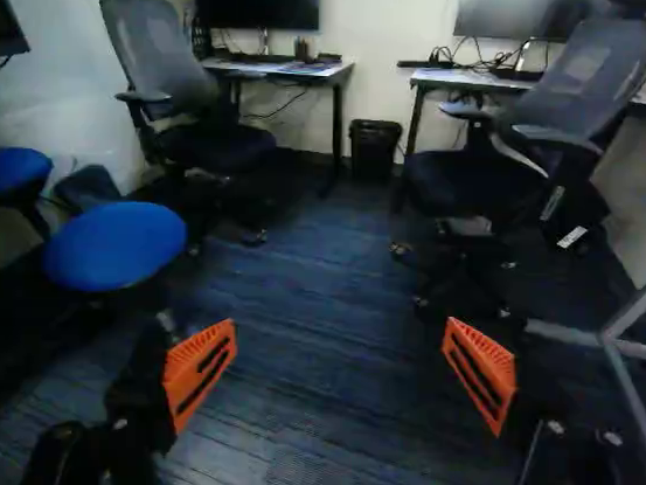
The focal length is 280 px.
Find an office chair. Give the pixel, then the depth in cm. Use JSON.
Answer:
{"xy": [569, 89], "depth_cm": 90.1}

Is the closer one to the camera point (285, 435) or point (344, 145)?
point (285, 435)

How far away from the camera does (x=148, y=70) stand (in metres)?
1.252

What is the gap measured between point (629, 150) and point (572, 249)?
599 mm

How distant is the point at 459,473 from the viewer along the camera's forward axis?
746mm

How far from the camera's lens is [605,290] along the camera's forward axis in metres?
1.296

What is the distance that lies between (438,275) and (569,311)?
1.976 ft

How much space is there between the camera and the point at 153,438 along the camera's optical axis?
4.18 inches

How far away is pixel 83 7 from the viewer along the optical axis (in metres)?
1.446

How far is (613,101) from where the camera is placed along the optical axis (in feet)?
2.527

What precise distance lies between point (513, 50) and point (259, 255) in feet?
6.172

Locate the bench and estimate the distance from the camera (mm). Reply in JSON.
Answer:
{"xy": [452, 77], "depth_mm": 1497}

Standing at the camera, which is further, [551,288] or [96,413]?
[551,288]

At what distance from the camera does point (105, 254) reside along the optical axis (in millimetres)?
661

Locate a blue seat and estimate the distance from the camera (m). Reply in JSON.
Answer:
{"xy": [115, 246], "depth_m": 0.675}

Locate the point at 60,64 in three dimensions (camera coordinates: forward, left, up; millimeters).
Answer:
(1408, 1267, 854)

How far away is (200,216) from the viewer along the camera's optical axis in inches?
68.93

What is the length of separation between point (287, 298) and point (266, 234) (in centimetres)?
53.1

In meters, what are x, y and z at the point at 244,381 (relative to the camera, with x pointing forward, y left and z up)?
(0.981, 0.284, -0.504)

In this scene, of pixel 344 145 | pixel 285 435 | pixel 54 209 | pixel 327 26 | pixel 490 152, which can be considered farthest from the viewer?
pixel 344 145
